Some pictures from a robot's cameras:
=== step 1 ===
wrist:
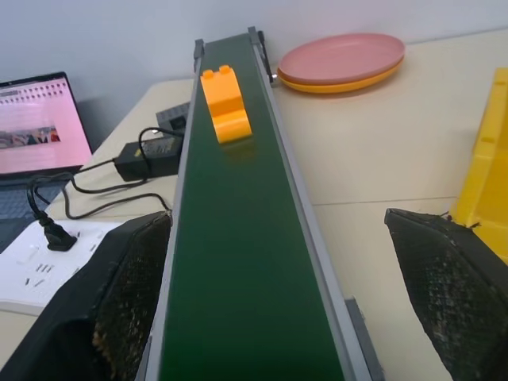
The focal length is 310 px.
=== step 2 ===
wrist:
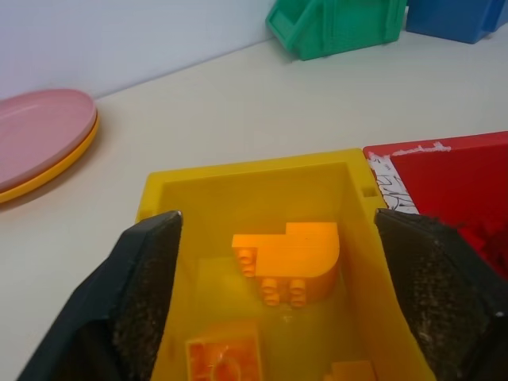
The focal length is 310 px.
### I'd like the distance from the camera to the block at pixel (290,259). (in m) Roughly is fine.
0.19 m

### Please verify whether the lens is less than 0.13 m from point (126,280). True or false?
true

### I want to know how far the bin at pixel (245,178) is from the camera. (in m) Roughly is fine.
0.19 m

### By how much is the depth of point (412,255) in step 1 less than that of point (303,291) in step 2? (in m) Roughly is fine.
0.10 m

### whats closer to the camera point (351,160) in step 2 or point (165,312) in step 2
point (165,312) in step 2

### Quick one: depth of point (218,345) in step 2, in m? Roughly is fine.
0.16 m

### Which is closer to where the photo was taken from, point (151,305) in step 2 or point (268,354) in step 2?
point (151,305) in step 2

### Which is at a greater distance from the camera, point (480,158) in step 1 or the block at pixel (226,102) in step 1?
the block at pixel (226,102) in step 1

